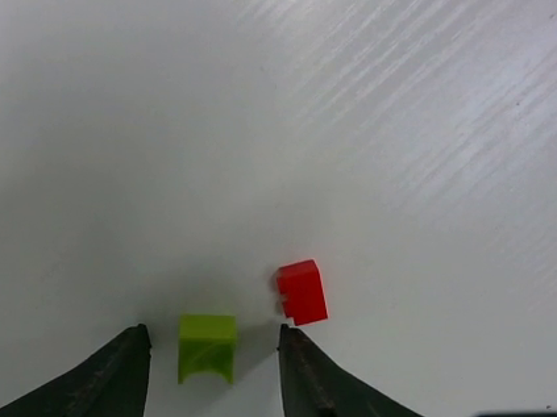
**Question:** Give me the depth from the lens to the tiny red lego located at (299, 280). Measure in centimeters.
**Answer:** 14.3 centimeters.

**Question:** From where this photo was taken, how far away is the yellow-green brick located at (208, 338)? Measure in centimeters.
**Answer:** Estimated at 14.4 centimeters.

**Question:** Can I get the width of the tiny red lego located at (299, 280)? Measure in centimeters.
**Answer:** Around 1.1 centimeters, I'd say.

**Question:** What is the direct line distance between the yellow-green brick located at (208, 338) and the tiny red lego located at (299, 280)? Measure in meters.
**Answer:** The distance is about 0.030 meters.

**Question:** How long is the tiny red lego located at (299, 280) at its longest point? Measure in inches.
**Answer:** Looks like 0.7 inches.

